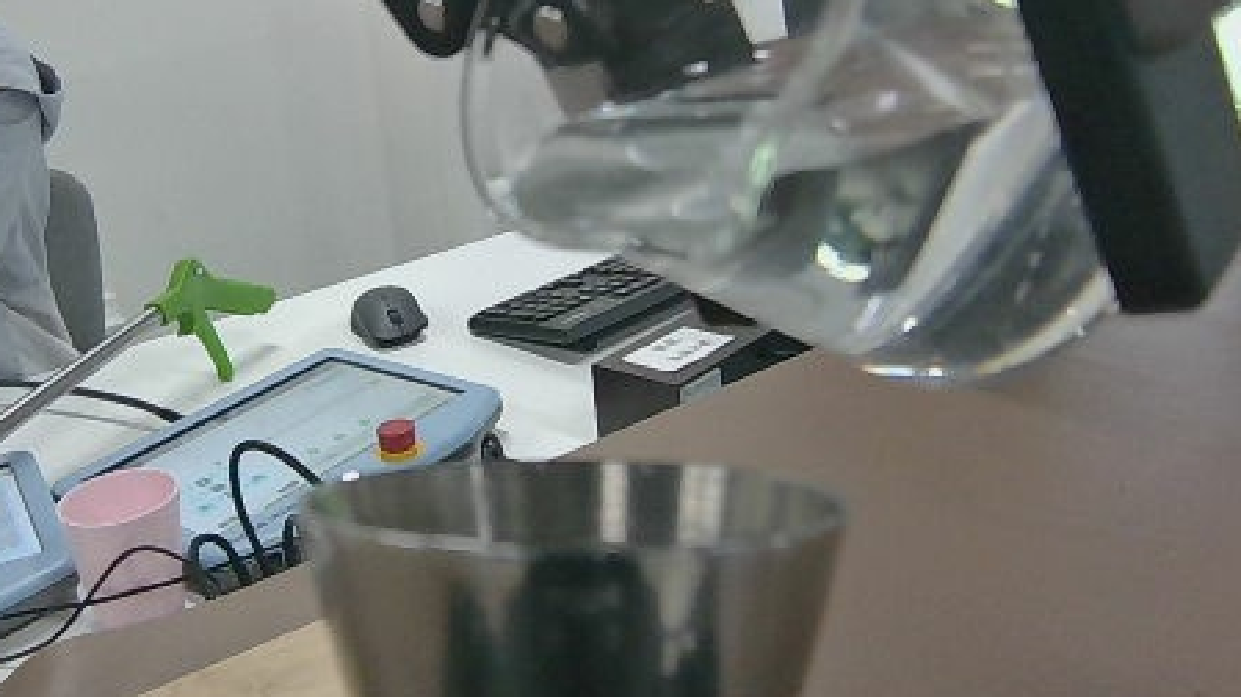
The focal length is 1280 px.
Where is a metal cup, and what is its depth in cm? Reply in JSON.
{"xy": [573, 640], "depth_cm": 13.4}
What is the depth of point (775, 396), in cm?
79.9
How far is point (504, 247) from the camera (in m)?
1.511
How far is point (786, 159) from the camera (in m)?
0.145
